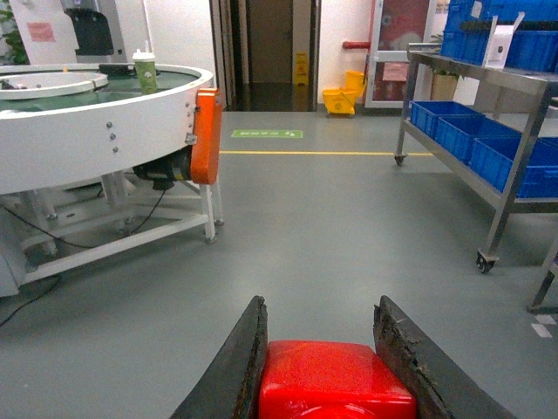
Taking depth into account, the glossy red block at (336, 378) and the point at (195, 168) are 5.2 ft apart.
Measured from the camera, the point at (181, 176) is 5.3 ft away.
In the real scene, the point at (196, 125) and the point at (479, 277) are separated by 5.1 ft, point to point.
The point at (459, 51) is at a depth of 7.4 ft.
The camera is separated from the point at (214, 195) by 6.9 ft.
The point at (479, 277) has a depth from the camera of 5.7 ft.
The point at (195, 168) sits 5.2 ft from the camera.
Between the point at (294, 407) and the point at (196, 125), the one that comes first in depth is the point at (294, 407).
